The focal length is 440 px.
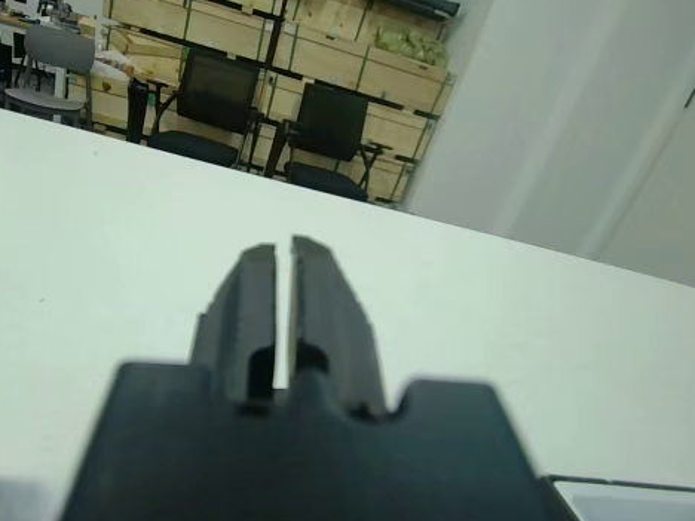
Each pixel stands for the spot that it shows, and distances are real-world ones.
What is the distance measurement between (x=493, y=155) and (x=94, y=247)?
2718mm

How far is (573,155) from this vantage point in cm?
266.8

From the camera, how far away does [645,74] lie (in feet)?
8.34

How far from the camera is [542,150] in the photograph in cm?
269.5

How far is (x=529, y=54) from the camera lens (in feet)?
8.53

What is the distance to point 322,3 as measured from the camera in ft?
8.97

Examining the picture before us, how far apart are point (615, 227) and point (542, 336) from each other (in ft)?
8.37

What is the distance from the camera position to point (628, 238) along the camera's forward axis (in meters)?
2.52

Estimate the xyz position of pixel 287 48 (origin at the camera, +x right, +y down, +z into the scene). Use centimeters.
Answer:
(-37.0, -128.5, 272.1)

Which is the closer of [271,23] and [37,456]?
[37,456]

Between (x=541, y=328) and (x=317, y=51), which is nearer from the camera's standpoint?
(x=541, y=328)

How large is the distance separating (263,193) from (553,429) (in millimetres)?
414

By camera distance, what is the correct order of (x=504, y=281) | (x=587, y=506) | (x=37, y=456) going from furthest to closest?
(x=504, y=281)
(x=587, y=506)
(x=37, y=456)

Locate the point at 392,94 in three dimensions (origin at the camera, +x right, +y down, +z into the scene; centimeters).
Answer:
(26.9, -103.2, 288.5)

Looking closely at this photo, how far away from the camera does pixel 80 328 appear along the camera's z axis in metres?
0.21

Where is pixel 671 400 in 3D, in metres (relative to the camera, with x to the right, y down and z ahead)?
(0.256, 0.112, 0.383)

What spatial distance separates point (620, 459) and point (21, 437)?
0.32 metres

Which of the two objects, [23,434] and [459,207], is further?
[459,207]

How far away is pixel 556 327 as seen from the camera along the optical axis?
451mm

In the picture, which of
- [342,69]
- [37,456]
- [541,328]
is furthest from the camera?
[342,69]

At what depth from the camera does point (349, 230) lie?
534 millimetres

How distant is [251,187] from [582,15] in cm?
261.4

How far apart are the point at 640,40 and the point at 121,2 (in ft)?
9.38
